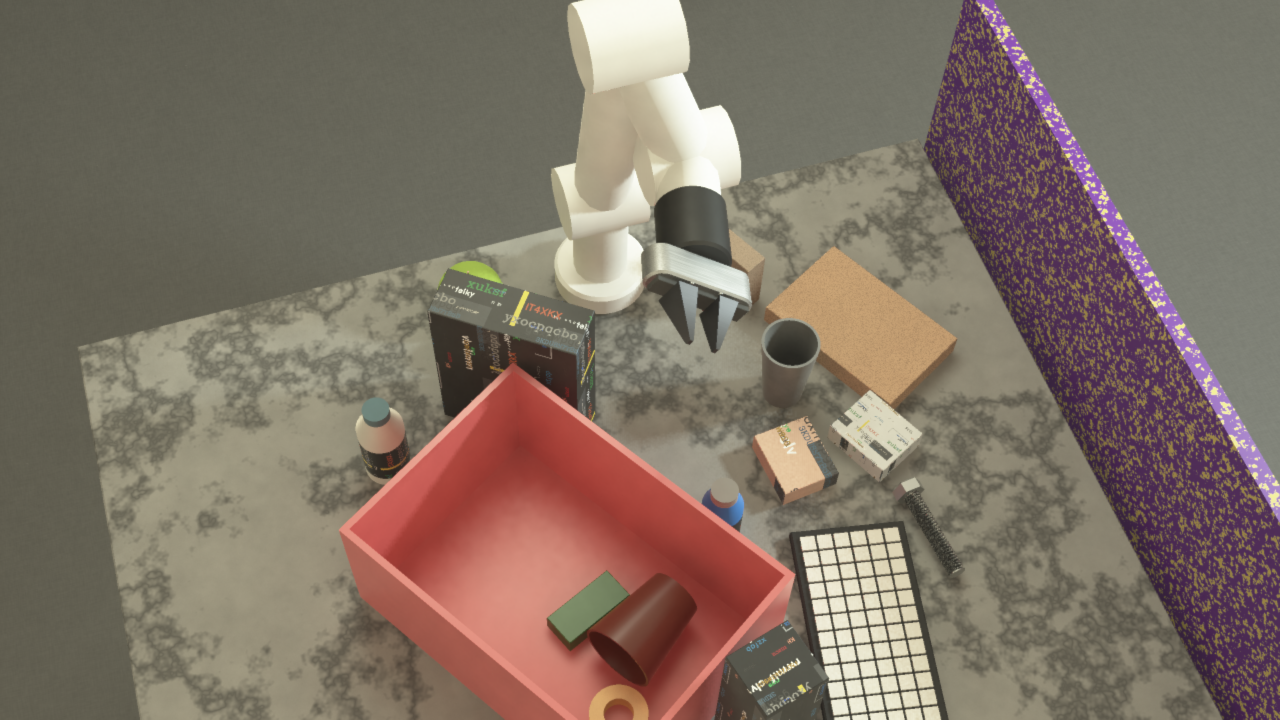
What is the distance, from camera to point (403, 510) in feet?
5.586

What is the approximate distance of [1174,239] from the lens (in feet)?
9.640

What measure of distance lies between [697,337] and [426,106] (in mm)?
1297

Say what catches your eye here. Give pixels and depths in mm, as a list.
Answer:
- block (586, 610): 1732 mm
- bottle (382, 440): 1757 mm

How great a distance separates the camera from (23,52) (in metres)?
3.116

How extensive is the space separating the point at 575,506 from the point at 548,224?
3.877 feet

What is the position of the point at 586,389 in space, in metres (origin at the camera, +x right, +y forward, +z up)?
(-0.059, 1.787, -0.033)

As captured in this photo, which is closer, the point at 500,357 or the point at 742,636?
the point at 742,636

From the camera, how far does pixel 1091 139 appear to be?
3057 mm

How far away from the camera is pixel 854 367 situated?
1896 mm

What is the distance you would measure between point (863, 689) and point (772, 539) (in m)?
0.201

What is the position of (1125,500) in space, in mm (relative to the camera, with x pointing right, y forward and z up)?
(558, 1849, -161)

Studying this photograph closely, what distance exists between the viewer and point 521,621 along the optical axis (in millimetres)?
1750

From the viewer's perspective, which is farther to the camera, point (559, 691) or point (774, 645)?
point (559, 691)

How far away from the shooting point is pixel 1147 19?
10.570 feet

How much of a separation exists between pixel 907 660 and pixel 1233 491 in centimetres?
37.8

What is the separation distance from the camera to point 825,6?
3222 mm

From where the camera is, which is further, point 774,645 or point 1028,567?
point 1028,567
